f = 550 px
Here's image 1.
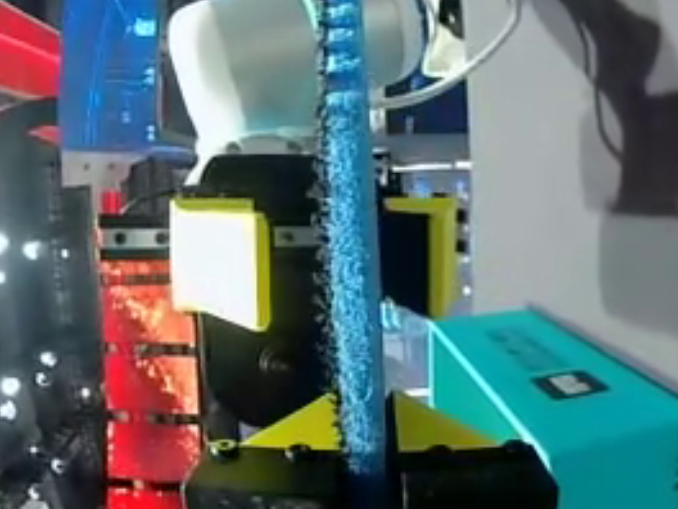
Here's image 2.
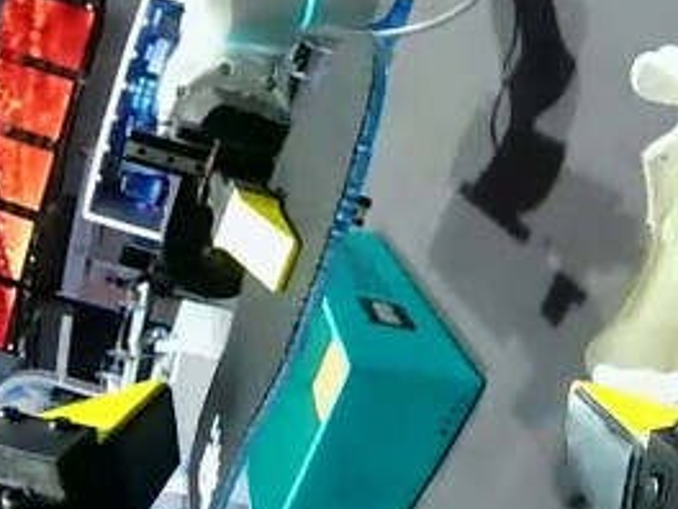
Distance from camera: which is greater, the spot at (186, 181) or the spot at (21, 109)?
It's the spot at (21, 109).

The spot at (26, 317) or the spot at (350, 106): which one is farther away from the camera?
I think the spot at (26, 317).

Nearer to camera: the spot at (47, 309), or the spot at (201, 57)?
The spot at (201, 57) is closest.

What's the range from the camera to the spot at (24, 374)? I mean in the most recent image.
Roughly 19.8 feet from the viewpoint.

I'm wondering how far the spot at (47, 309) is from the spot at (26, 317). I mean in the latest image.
About 1.1 feet apart.

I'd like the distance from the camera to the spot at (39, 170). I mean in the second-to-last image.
Somewhere near 18.3 feet.

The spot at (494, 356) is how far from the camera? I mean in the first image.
I'd say 1.7 feet.

